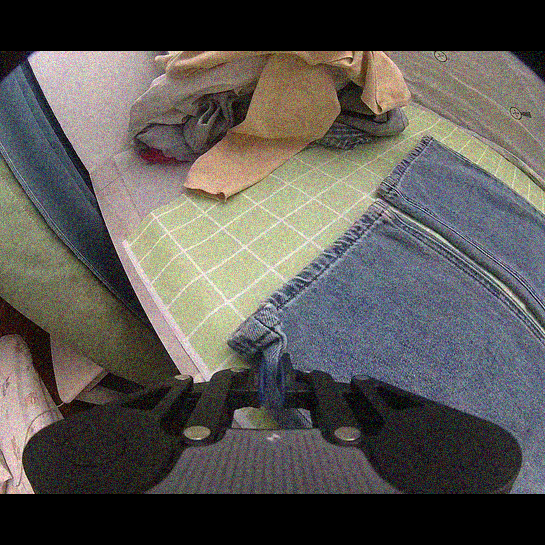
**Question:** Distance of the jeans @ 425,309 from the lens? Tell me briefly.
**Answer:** Maybe 18.9 cm.

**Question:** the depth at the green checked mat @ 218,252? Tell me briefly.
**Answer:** I'd say 24.4 cm.

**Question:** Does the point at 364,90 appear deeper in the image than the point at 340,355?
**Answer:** yep

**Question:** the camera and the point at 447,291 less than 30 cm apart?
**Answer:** yep

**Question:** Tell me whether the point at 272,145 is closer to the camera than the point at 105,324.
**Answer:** yep

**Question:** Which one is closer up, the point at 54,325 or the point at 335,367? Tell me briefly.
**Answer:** Looks like the point at 335,367.

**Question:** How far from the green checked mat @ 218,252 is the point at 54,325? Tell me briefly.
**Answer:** That's roughly 33.4 cm.

